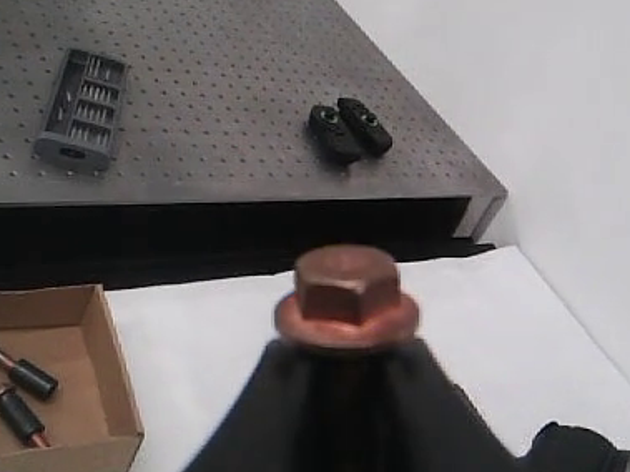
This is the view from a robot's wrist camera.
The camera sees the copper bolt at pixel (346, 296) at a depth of 103 millimeters.
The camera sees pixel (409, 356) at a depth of 108 millimeters.
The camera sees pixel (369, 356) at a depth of 105 millimeters.
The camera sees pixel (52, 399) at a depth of 652 millimeters.
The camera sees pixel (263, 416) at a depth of 94 millimeters.
